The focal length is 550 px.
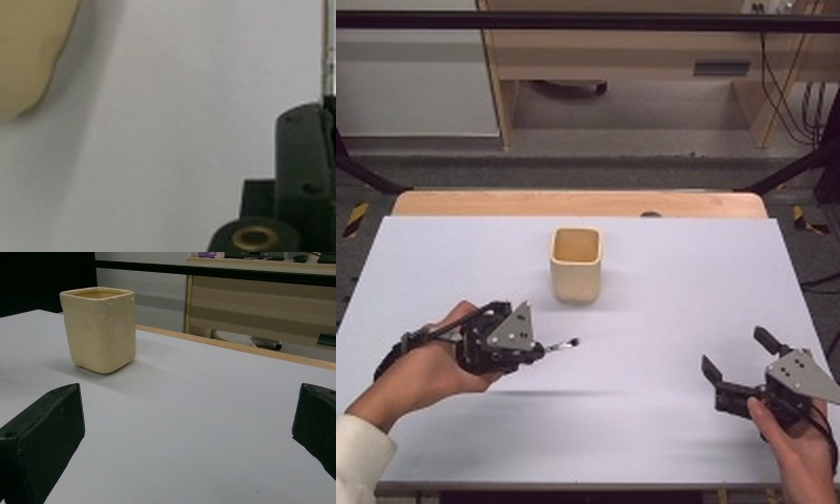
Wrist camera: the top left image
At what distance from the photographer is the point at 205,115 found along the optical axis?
0.223 meters

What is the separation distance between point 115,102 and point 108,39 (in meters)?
0.031

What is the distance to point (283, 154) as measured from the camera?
0.088m

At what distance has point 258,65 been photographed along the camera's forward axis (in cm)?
21.8

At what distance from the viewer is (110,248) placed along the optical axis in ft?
0.737

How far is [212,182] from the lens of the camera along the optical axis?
213mm

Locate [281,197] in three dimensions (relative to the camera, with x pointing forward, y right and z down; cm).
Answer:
(7.7, 1.6, 1.0)

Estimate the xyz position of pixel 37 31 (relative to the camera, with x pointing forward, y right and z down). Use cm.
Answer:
(24.0, -5.1, -3.8)

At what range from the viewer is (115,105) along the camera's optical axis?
24.2 cm

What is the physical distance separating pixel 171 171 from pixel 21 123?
0.078 meters

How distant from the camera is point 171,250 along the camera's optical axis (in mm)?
213

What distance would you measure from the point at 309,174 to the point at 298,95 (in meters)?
0.131

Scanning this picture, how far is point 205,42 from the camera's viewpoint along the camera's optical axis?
0.761 feet

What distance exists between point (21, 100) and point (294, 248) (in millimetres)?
193

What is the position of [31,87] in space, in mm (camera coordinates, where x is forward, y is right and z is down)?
(247, -55, -16)

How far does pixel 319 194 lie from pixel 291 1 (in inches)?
6.27

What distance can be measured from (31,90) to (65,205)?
1.96 inches

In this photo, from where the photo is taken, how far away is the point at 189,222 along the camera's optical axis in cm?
21.3
